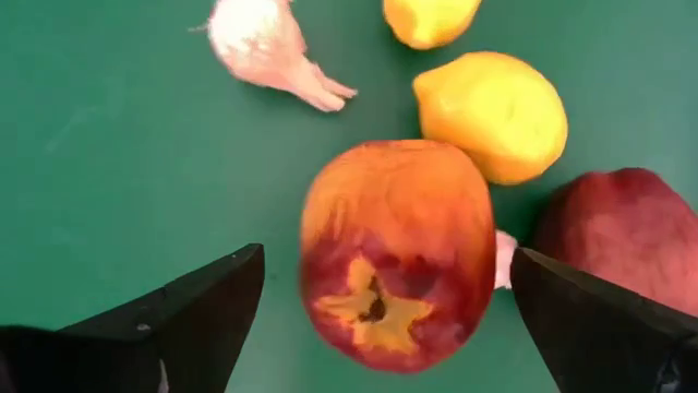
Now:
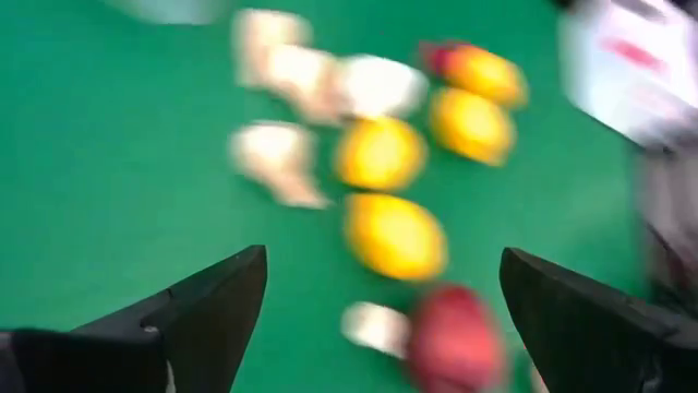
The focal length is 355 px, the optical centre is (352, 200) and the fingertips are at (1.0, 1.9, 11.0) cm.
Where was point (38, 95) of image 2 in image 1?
out of view
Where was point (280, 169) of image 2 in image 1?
[285, 60]
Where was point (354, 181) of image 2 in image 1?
[415, 37]
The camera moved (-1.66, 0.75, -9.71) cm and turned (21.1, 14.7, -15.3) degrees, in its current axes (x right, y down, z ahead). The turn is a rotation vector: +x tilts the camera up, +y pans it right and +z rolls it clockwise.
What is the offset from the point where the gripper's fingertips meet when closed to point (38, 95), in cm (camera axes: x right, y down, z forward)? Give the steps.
Same point in image 1: out of view, so can't triangulate
Depth ≈ 23.1 cm
Right of the camera ≈ -20.7 cm
Down from the camera ≈ -6.9 cm
Offset = (right, down, depth) - fingertips = (-20.7, -6.9, 23.1) - (1.0, 1.9, 11.0) = (-21.7, -8.8, 12.1) cm
If I closed now, would that point be between the fingertips? no
